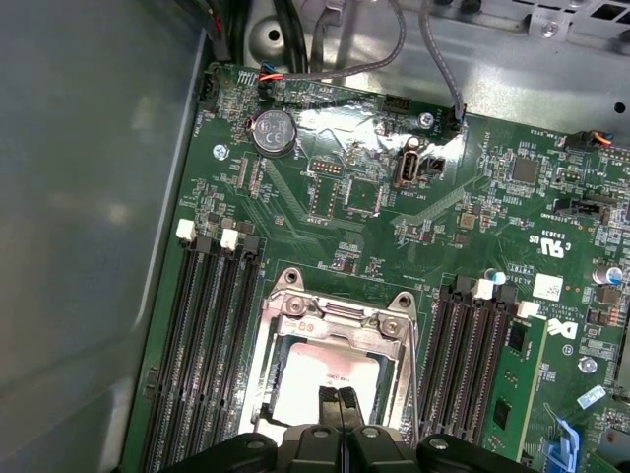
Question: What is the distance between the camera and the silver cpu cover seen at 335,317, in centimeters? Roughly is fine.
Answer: 18 cm

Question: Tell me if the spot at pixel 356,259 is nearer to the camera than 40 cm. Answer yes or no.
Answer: yes

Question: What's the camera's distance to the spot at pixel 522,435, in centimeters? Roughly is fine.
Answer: 15 cm

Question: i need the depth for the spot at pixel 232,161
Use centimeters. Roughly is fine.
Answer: 19 cm

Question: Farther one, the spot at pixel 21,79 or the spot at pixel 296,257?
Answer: the spot at pixel 296,257

